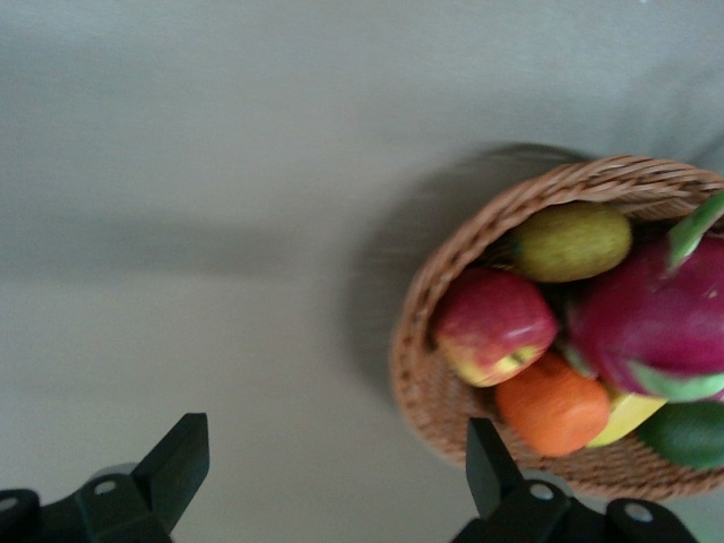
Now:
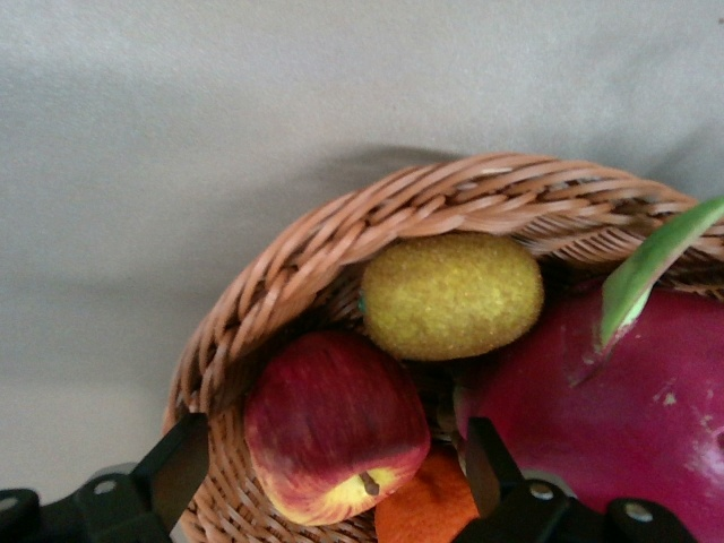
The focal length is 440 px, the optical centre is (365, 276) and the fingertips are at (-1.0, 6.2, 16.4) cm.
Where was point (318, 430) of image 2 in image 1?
[499, 322]
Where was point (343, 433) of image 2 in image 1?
[513, 323]
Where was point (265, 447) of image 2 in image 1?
[465, 333]
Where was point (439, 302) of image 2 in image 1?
[575, 244]
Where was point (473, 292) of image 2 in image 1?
[594, 238]
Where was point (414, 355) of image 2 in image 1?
[552, 278]
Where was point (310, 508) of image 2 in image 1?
[489, 370]
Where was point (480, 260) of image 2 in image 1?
[598, 219]
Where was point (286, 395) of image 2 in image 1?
[476, 303]
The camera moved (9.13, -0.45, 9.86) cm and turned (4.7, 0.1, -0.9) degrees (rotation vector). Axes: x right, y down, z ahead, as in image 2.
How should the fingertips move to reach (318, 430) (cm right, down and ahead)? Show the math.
In image 1: (499, 322)
Lens distortion: small
With the camera's turn undone = (499, 322) rotated by (-4.7, -0.1, 0.9) degrees = (499, 361)
Disparity in x = 499 - 318 = 181 px
Pixels from centre = 499 - 365 = 134 px
Depth = (focal length * move right - pixels from centre * move ahead) / disparity = (440 * 9.13 - 134 * 9.86) / 181 = (4017.2 - 1321.24) / 181 = 2695.96 / 181 = 14.9 cm
Right of the camera = (x - centre x) * depth / focal length = (318 - 365) * 14.9 / 440 = -1.6 cm
Down from the camera = (y - centre y) * depth / focal length = (430 - 276) * 14.9 / 440 = 5.2 cm
From the fingertips = (right, down, depth) - fingertips = (-1.6, 5.2, 14.9) - (-1.0, 6.2, 16.4) = (-0.6, -1.0, -1.5) cm
Would the fingertips close on that exact spot? maybe
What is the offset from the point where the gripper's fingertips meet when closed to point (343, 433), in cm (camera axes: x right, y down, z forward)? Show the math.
In image 1: (513, 323)
Lens distortion: small
With the camera's turn undone = (513, 323) rotated by (-4.7, -0.1, 0.9) degrees = (513, 362)
Disparity in x = 513 - 343 = 170 px
Pixels from centre = 513 - 365 = 148 px
Depth = (focal length * move right - pixels from centre * move ahead) / disparity = (440 * 9.13 - 148 * 9.86) / 170 = (4017.2 - 1459.28) / 170 = 2557.92 / 170 = 15.0 cm
Right of the camera = (x - centre x) * depth / focal length = (343 - 365) * 15.0 / 440 = -0.8 cm
Down from the camera = (y - centre y) * depth / focal length = (433 - 276) * 15.0 / 440 = 5.4 cm
From the fingertips = (right, down, depth) - fingertips = (-0.8, 5.4, 15.0) - (-1.0, 6.2, 16.4) = (0.2, -0.8, -1.4) cm
Would the fingertips close on that exact spot? yes
